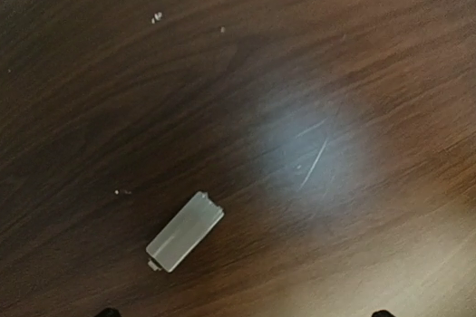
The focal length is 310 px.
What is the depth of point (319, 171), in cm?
20.4
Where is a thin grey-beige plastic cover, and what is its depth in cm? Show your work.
Location: (181, 235)
Edge pixels: (170, 222), (195, 245)
Apparent size = sqrt((195 - 170)^2 + (245 - 222)^2) = 34 px
True size ≈ 2.3 cm
Distance from the camera = focal length * true size / apparent size = 310 * 2.3 / 34 = 21.0 cm
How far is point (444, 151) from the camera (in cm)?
20.2
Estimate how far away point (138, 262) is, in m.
0.205
